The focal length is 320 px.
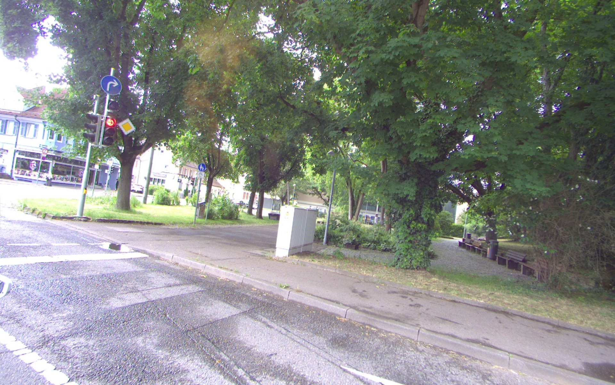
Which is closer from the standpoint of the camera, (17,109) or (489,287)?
(489,287)

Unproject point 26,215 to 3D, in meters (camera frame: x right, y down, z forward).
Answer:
(-9.26, 0.46, 10.37)

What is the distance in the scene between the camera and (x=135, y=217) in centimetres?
1408

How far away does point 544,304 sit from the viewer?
663cm

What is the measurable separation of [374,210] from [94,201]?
56387 millimetres

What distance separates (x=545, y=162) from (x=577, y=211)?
183 centimetres

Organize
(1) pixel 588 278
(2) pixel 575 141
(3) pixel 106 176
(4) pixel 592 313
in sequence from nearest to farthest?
(4) pixel 592 313 < (2) pixel 575 141 < (1) pixel 588 278 < (3) pixel 106 176

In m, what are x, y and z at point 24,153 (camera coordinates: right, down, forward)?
(-33.03, -5.32, 36.72)

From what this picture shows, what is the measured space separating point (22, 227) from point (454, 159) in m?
10.8

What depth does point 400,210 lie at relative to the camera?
8.88 meters

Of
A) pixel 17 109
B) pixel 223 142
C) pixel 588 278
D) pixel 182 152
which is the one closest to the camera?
pixel 588 278

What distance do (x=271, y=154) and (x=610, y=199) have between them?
1956 centimetres

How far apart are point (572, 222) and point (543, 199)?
1559 mm

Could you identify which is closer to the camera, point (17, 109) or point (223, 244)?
point (223, 244)

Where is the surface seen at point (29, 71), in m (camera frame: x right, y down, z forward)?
(-12.11, -5.39, 13.68)

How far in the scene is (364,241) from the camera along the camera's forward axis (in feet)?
51.9

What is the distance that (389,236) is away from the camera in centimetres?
1836

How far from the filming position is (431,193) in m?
8.44

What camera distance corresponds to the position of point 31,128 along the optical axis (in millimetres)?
37085

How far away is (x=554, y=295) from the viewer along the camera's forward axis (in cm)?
760

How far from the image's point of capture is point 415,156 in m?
6.57

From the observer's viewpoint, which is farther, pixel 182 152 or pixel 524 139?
pixel 182 152

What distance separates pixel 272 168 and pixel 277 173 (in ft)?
2.69
